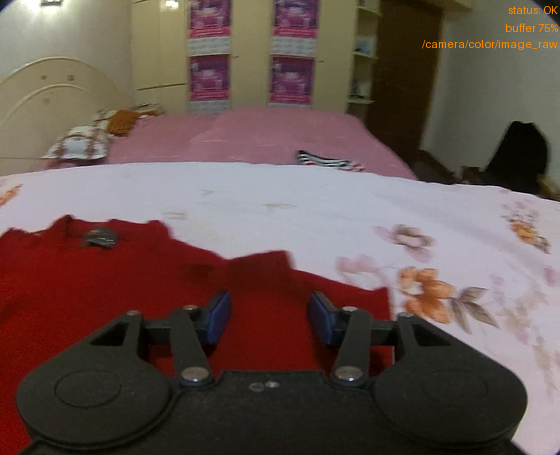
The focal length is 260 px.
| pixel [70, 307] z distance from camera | 12 centimetres |
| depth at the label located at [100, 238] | 19 centimetres |
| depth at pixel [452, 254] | 21 centimetres |
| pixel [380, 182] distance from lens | 31 centimetres |
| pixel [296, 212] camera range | 25 centimetres |
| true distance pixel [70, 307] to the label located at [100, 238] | 9 centimetres |
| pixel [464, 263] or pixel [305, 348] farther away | pixel [464, 263] |
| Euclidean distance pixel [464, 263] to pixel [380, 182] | 16 centimetres |
